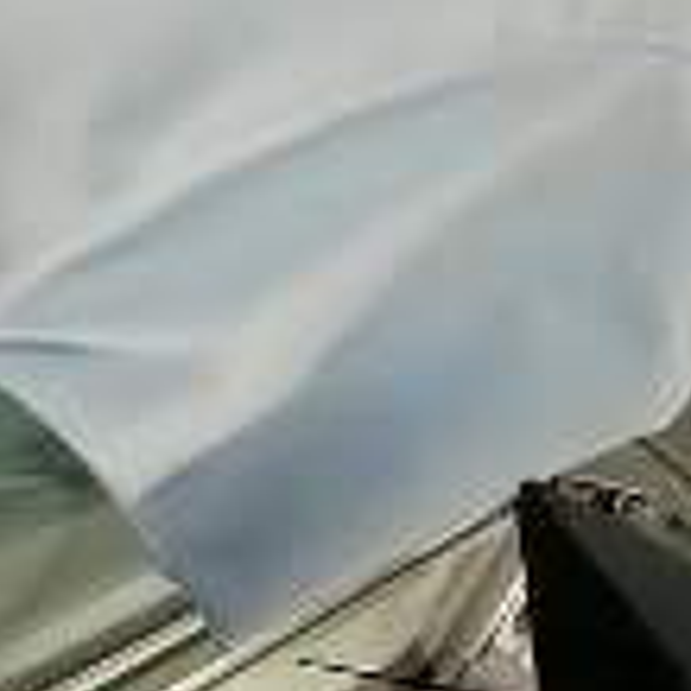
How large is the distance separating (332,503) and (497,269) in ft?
0.178

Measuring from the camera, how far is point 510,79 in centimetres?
28.6

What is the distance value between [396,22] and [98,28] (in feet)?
0.222

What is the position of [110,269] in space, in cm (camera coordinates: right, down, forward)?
(-3.7, -1.2, 23.6)

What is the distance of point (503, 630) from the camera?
0.504m

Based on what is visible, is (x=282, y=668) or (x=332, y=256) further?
(x=282, y=668)

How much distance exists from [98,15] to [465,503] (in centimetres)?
12.1

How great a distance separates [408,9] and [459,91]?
3.0 cm

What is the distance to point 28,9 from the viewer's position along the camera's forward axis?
18.5 centimetres

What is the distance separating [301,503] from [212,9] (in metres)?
0.092

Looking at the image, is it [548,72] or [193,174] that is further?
[548,72]

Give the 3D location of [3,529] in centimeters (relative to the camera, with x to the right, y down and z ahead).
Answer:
(-5.9, 3.2, 25.9)

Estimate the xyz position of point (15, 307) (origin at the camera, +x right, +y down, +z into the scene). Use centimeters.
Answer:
(-4.8, -0.6, 22.0)

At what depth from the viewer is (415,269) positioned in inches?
10.95

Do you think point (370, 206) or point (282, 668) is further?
point (282, 668)

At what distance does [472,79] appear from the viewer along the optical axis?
278mm

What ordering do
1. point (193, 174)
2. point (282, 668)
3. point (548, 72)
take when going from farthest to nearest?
point (282, 668) > point (548, 72) > point (193, 174)

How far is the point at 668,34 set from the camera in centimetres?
32.7

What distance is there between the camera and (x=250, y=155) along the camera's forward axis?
0.243 metres

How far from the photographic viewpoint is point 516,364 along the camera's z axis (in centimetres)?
27.9

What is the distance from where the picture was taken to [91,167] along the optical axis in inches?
8.43

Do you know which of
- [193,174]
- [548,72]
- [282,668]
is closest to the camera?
[193,174]

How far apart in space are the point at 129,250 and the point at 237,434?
4.4 centimetres
